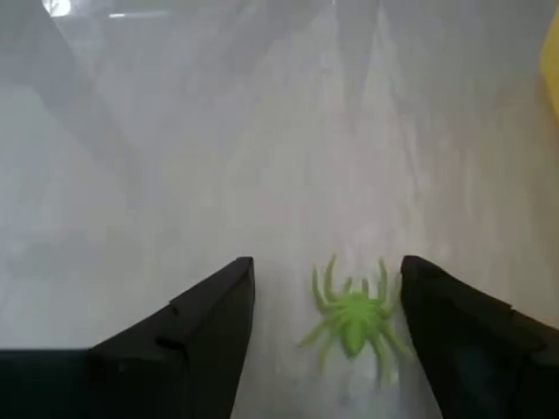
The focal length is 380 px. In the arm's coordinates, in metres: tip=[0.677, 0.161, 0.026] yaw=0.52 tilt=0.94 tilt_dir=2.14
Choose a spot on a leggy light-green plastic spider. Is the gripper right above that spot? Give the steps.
Leggy light-green plastic spider: at (354, 322)
Where the gripper would land: (335, 281)
Gap right in the picture ≈ 0.006 m
Gap up in the picture ≈ -0.012 m
Picture right, in the arm's axes = (cos(yaw), sin(yaw)) = (cos(0.52), sin(0.52)) = (0.868, 0.497)
Picture up, in the arm's axes = (-sin(yaw), cos(yaw)) = (-0.497, 0.868)
Move = gap right × picture right + gap up × picture up = 0.006 × (0.868, 0.497) + (-0.012) × (-0.497, 0.868) = (0.011, -0.007) m
New position = tip + move = (0.677, 0.161) + (0.011, -0.007) = (0.688, 0.154) m
Length of the move = √(0.011² + (-0.007)²) = 0.013 m
Lined up (within 0.02 m)? 0.013 < 0.02, so yes
